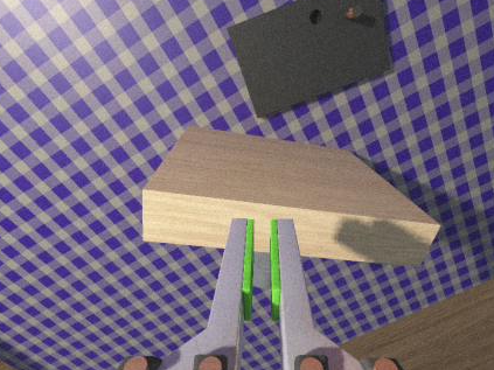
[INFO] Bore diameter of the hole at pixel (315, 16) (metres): 0.01 m
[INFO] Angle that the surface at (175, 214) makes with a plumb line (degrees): 90 degrees
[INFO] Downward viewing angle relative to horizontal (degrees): 67 degrees
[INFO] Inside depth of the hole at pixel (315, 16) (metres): 0.01 m
